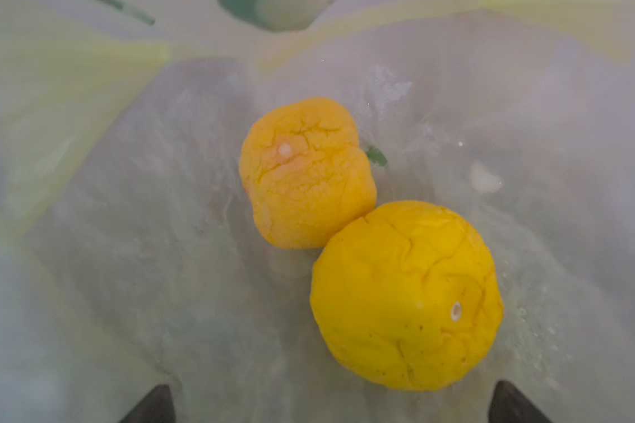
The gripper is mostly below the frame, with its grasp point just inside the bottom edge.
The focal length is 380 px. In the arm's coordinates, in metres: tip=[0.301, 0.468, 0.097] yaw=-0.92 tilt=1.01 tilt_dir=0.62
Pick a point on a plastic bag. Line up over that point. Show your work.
Plastic bag: pixel (21, 269)
Going straight down, the gripper lands at: (314, 414)
Gap right in the picture ≈ -0.142 m
Gap up in the picture ≈ 0.058 m
Picture right, in the arm's axes = (cos(yaw), sin(yaw)) = (cos(-0.92), sin(-0.92)) = (0.606, -0.796)
Picture up, in the arm's axes = (-sin(yaw), cos(yaw)) = (0.796, 0.606)
Move = gap right × picture right + gap up × picture up = -0.142 × (0.606, -0.796) + 0.058 × (0.796, 0.606) = (-0.040, 0.148) m
New position = tip + move = (0.301, 0.468) + (-0.040, 0.148) = (0.261, 0.616) m
Distance to move = √((-0.040)² + 0.148²) = 0.153 m
Lined up already (within 0.02 m)? 0.153 ≥ 0.02, so no
